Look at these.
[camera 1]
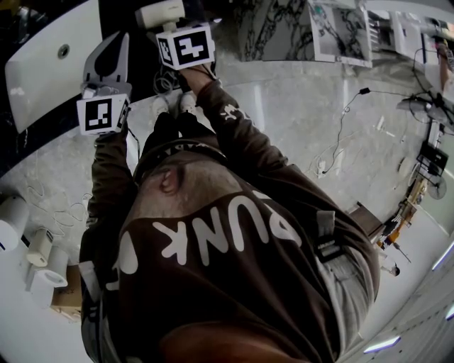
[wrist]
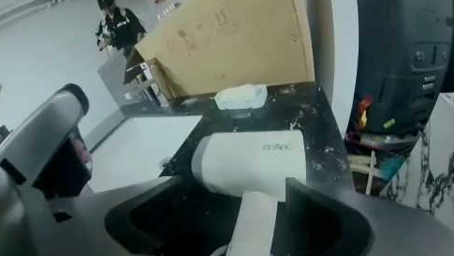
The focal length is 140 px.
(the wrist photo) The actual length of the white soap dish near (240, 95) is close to 13 cm.
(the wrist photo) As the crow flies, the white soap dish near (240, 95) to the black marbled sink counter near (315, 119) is 17 cm.
